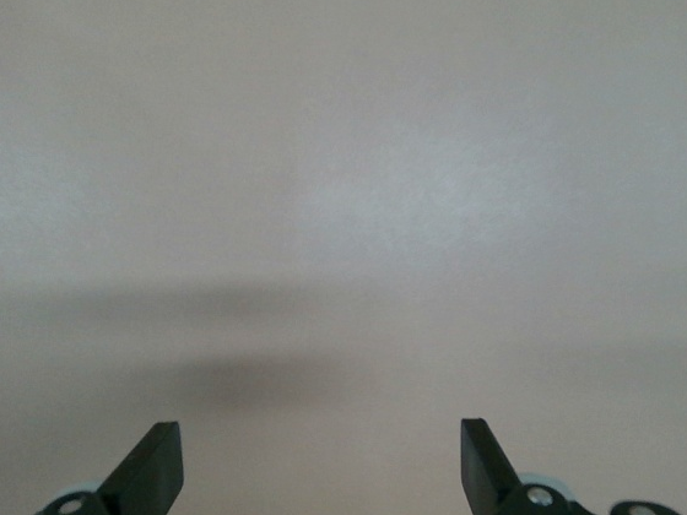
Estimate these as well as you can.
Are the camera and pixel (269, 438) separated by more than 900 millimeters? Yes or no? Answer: no
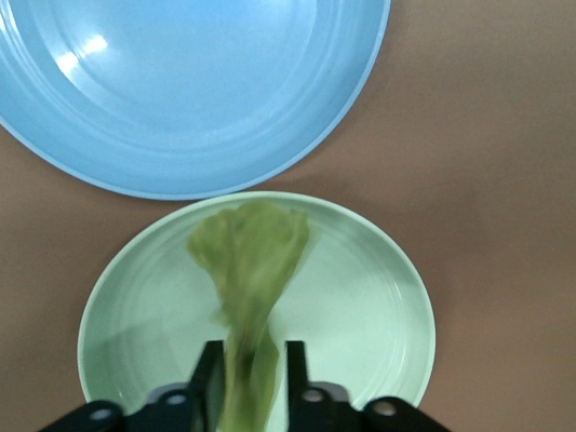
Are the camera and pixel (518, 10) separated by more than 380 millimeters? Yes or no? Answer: no
